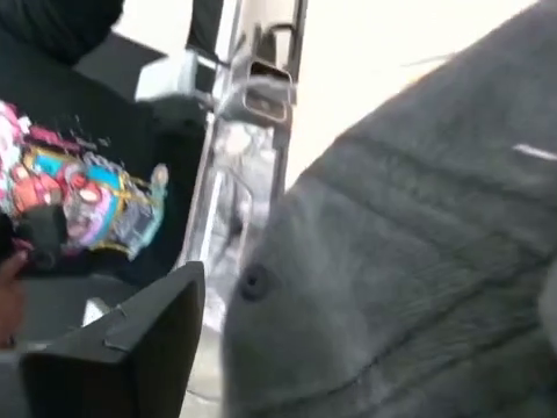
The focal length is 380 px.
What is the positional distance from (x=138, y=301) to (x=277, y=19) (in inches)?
14.40

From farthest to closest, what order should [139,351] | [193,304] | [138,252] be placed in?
1. [138,252]
2. [193,304]
3. [139,351]

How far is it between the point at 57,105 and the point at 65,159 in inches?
3.45

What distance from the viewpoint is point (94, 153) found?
0.615 metres

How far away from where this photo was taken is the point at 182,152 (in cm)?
72.1

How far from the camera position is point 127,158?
0.646 meters

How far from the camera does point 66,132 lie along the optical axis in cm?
58.6

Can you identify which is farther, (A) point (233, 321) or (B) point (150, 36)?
(B) point (150, 36)

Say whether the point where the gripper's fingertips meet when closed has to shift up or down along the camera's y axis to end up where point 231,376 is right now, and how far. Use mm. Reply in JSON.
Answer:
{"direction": "down", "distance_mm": 25}

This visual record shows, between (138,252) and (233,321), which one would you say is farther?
(138,252)

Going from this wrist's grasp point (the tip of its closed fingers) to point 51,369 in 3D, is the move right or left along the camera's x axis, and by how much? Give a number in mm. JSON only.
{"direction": "left", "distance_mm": 27}

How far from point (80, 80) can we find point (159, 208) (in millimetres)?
258

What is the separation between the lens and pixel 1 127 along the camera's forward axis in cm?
54.4

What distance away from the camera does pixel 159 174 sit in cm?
68.3

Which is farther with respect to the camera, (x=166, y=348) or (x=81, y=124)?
(x=81, y=124)

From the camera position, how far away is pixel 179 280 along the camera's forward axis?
88 millimetres

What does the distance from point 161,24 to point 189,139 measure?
5.419 ft

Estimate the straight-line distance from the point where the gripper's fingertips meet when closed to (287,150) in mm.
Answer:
234

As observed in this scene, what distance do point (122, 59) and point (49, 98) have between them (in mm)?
1523

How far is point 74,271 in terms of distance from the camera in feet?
2.326

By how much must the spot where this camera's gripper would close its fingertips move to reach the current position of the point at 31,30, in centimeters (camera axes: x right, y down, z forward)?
(-38.0, -29.2, 43.3)

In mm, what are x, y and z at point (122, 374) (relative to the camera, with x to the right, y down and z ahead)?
(-23, 25, 54)

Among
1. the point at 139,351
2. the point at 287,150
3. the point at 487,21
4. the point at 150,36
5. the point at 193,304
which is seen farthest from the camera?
the point at 150,36

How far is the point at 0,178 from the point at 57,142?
10.5 centimetres

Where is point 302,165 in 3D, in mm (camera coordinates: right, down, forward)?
(19, -36, 315)

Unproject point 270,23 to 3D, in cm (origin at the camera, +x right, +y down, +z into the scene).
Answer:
(-0.8, -18.6, 37.5)

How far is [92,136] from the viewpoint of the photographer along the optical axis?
1.999 ft
